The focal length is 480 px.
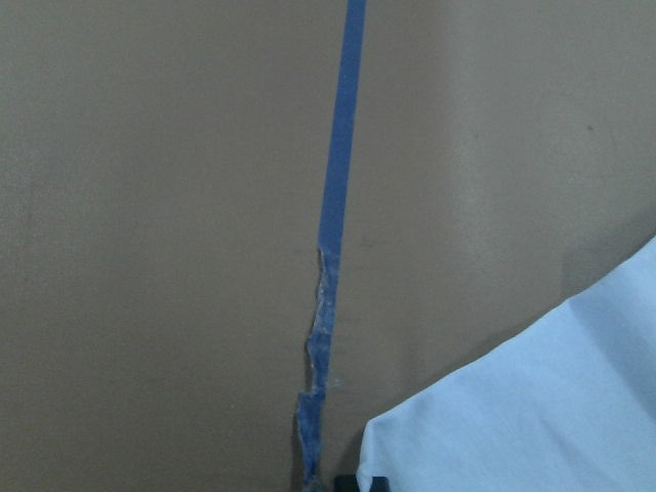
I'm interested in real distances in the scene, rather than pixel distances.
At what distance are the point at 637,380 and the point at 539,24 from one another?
19.3cm

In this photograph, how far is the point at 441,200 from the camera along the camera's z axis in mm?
211

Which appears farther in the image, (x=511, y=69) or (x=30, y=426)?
(x=511, y=69)

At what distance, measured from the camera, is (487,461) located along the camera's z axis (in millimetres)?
167

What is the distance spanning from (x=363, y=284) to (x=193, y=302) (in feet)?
0.219

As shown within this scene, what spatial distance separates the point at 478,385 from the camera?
6.98 inches

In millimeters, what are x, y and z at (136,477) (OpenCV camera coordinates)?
(-63, 76, 157)

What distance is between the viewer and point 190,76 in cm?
23.0

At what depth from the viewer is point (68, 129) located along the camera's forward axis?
0.696ft

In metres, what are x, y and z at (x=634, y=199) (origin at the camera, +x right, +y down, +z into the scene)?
(0.141, -0.023, 0.219)

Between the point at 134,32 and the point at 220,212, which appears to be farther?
the point at 134,32

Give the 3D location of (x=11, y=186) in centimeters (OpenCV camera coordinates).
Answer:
(-13.2, -2.6, 19.8)

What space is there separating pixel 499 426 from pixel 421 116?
14.2 cm

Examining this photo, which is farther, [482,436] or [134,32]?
[134,32]

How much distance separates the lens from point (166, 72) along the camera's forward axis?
0.755 feet

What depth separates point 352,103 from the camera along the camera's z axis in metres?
0.231

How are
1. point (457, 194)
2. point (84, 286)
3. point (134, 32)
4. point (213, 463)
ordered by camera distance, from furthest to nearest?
point (134, 32) → point (457, 194) → point (84, 286) → point (213, 463)

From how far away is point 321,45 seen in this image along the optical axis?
245mm

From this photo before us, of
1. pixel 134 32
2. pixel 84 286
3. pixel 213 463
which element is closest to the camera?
pixel 213 463

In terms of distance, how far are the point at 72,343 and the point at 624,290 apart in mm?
213

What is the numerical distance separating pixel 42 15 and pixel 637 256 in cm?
30.0

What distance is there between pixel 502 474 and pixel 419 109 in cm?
16.1

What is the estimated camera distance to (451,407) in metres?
0.173
